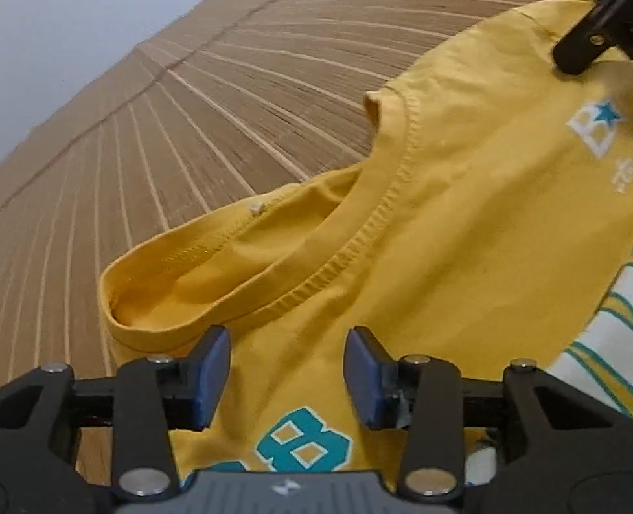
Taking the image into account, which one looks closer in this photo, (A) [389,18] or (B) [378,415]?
(B) [378,415]

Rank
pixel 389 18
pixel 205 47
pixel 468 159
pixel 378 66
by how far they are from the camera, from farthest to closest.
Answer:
pixel 205 47 → pixel 389 18 → pixel 378 66 → pixel 468 159

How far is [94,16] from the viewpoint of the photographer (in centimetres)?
134.8

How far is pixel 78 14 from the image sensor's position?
1320 millimetres

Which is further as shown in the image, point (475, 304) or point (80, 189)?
point (80, 189)

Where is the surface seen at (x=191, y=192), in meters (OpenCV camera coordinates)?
(-0.083, -0.043, 0.311)

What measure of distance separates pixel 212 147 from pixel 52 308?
6.64 inches

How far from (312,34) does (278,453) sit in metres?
0.409

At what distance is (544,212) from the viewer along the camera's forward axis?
0.153m

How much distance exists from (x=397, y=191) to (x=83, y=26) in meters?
1.601

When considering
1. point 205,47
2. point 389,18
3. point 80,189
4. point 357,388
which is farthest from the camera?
point 205,47

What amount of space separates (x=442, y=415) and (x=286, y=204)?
136mm

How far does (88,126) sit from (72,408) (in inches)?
29.76

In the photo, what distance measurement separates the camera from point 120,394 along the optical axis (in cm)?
8.5

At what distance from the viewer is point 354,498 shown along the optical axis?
6.2 cm

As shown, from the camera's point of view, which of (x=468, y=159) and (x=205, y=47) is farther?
(x=205, y=47)

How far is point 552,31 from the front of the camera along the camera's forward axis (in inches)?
8.18

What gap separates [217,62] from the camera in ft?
1.838

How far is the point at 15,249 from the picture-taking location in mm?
458

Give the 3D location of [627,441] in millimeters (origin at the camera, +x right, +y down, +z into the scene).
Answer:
(54, 32, 67)

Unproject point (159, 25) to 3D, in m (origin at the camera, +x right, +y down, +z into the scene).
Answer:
(-0.532, -0.790, 1.453)

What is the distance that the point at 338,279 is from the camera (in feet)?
0.571

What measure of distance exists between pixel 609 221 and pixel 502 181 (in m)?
0.041
